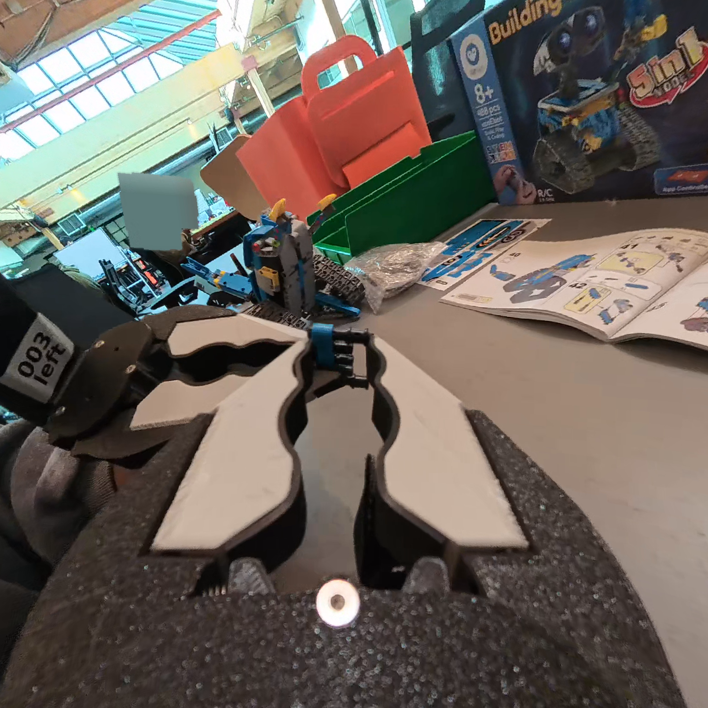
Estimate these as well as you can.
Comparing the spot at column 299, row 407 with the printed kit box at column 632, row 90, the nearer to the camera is the spot at column 299, row 407.
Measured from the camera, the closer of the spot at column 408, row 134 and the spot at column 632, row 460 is the spot at column 632, row 460.
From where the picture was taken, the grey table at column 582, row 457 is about 19.7 centimeters away.
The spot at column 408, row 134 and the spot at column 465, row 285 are 50.3 centimeters apart.
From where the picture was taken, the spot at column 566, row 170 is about 45.2 centimeters away.
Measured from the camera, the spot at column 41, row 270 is 122.0 centimeters away.
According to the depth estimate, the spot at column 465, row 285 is 41.2 centimeters from the camera.
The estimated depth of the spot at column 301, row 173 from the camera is 73.4 centimeters.
